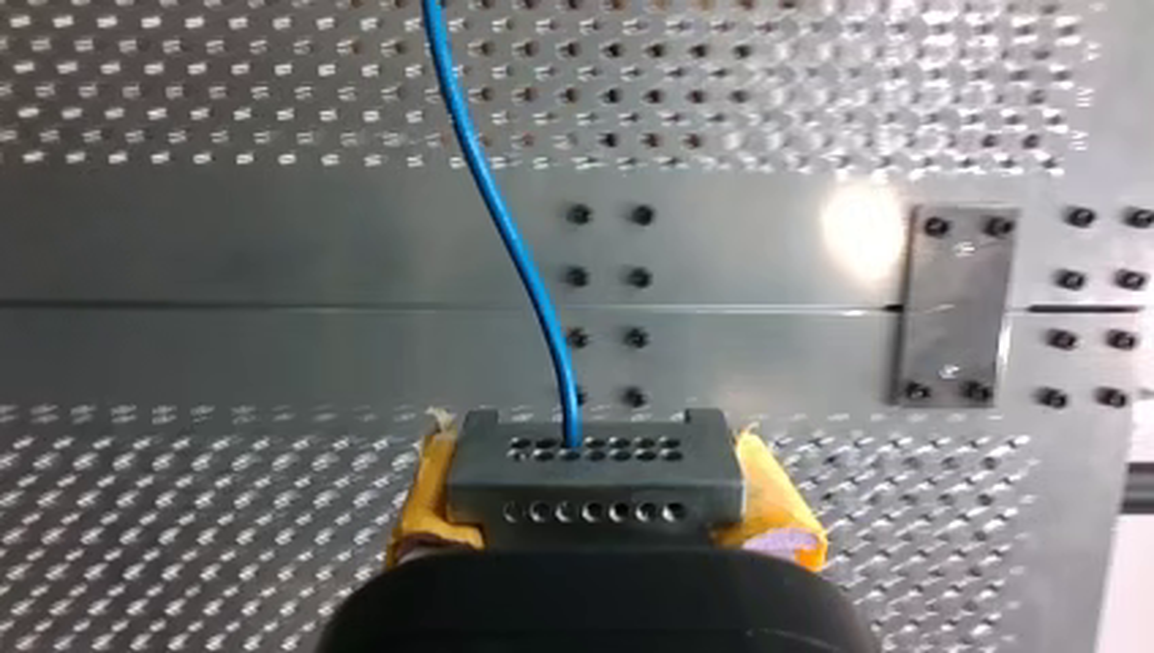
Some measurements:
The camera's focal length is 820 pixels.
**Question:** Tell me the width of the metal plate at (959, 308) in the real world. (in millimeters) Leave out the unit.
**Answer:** 49

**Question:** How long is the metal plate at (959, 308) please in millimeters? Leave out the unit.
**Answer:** 97

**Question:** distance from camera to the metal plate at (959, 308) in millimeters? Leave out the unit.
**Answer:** 400

